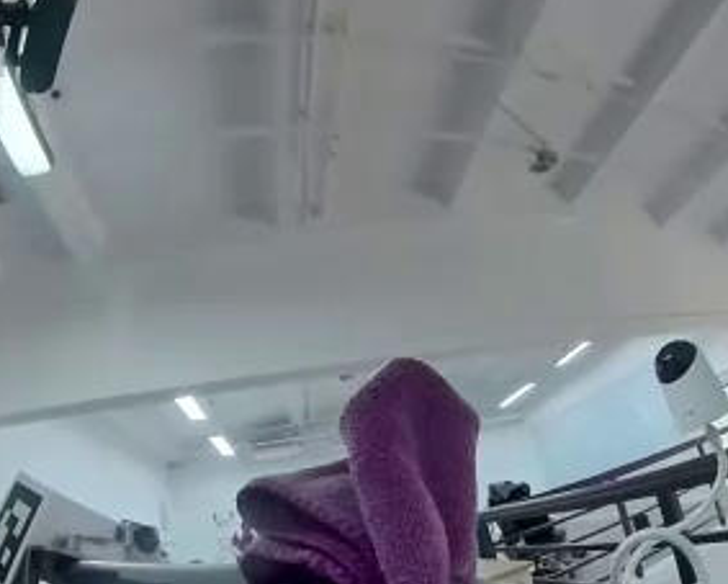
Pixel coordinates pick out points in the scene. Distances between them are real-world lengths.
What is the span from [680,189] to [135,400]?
5.818 metres

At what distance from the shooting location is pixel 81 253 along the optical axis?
2732mm

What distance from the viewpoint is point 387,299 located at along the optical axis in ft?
10.345

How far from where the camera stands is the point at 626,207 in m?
4.127

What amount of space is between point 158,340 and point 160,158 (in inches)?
50.25

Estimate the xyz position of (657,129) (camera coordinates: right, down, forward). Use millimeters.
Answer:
(2784, -1749, 3234)

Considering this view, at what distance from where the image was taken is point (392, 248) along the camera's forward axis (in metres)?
3.382

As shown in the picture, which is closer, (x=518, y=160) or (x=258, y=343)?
(x=258, y=343)

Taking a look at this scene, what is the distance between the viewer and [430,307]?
319.3 cm

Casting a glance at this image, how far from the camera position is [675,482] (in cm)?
83.9

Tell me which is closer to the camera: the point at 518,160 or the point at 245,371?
the point at 245,371

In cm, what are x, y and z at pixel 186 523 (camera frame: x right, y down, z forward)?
(-304.1, 364.2, 538.8)

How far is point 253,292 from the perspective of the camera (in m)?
2.991

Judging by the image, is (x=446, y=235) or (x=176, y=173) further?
(x=446, y=235)

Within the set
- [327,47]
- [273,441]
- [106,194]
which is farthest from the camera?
[273,441]

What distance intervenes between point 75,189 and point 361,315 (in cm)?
228.0

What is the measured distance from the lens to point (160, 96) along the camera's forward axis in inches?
88.98

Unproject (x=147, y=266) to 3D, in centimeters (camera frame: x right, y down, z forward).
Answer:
(-170.0, -25.5, 296.3)

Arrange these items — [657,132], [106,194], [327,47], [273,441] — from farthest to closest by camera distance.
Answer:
[273,441], [657,132], [106,194], [327,47]

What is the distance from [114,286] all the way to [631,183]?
5106mm

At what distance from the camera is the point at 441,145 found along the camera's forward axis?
10.386 ft

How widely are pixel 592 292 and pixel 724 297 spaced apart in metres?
2.434

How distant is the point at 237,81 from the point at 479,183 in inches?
87.96
